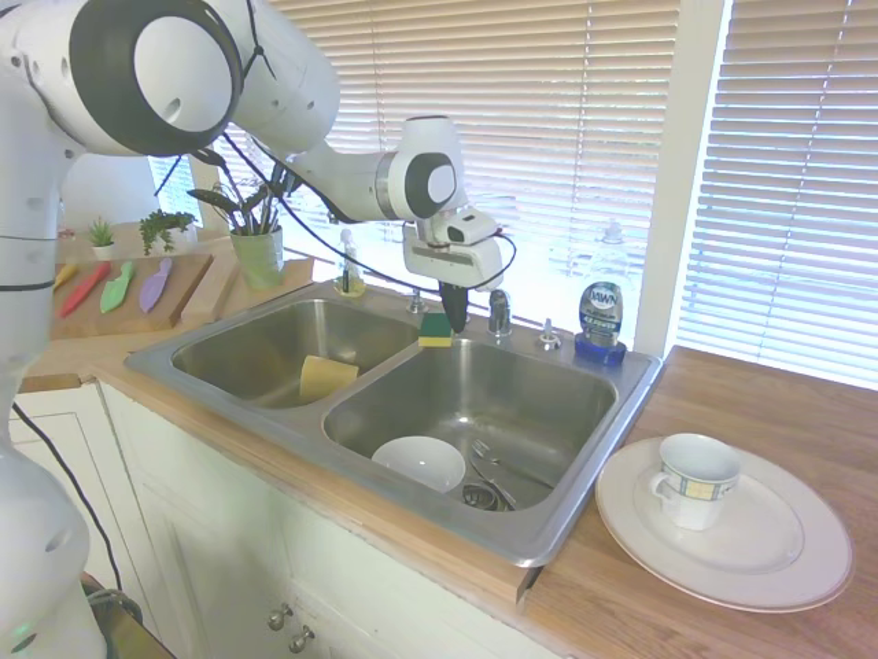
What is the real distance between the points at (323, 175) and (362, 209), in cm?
6.8
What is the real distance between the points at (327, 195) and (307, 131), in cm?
21.0
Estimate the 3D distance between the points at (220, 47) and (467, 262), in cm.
48.9
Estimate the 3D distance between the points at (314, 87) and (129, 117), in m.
0.200
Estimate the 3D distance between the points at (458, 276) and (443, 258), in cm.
4.0
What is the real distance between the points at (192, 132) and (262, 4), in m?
0.167
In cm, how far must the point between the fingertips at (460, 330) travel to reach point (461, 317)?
3.1
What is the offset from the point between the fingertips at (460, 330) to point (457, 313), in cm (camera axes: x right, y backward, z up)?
-0.6, 3.4, 2.7
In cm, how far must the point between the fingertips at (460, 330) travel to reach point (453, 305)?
5.5
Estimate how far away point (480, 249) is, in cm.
77.8
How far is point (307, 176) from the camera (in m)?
0.681
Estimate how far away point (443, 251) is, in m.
0.841
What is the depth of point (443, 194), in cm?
72.2
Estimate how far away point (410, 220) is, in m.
0.722
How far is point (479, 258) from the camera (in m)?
0.775
